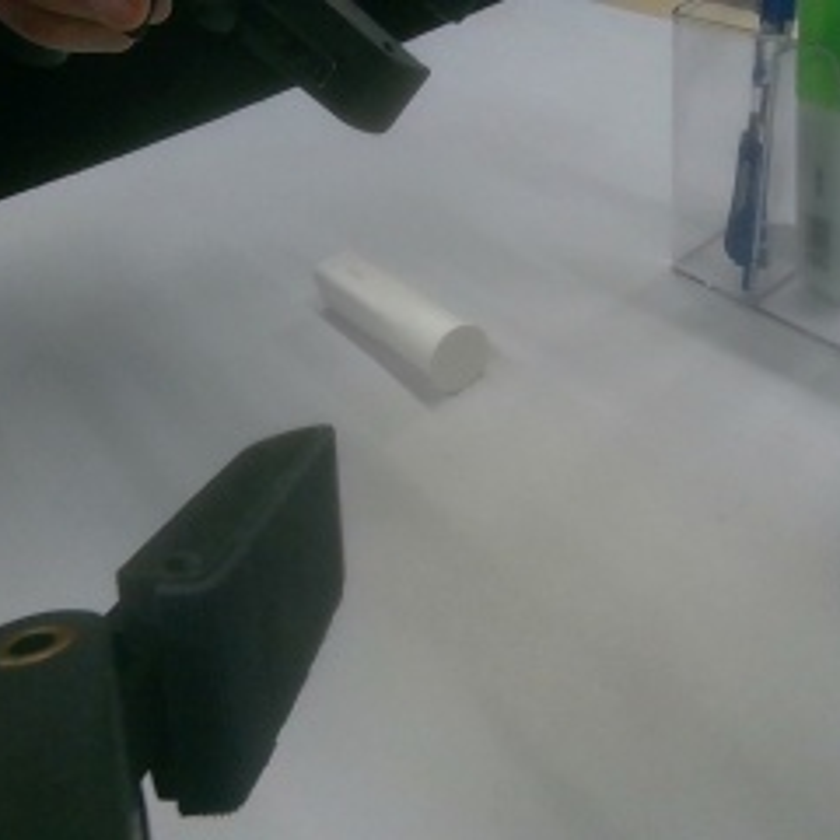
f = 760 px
To grasp the white cylinder at pixel (x=390, y=313), what opening width is needed? No need to be exact. -> Just about 22 mm.
How far away from the viewer does the white cylinder at pixel (x=390, y=313) sit? No need to be exact. -> Somewhere near 282 mm.
Range to the blue pen at pixel (x=761, y=106)? No need to be exact. -> Maybe 238 mm.
How far from the white cylinder at pixel (x=390, y=313) is the blue pen at pixel (x=761, y=106)? No need to be exact. -> About 144 mm apart.
